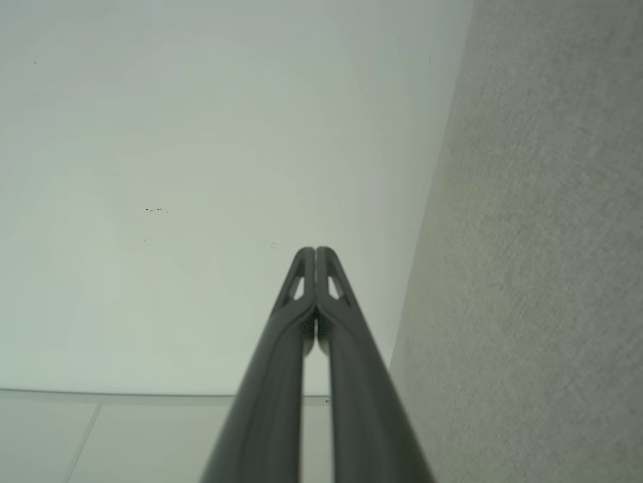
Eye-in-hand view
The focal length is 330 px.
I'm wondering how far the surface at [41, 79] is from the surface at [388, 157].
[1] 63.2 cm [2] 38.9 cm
1
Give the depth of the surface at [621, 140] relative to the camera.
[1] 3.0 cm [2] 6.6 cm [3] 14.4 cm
3
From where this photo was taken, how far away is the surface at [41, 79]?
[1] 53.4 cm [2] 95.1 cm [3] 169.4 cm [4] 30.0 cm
1
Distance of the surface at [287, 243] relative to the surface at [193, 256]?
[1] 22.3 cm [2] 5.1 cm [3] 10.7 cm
1
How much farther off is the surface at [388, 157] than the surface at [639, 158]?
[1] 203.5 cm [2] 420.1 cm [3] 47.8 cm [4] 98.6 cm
3
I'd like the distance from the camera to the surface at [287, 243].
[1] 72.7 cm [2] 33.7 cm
1
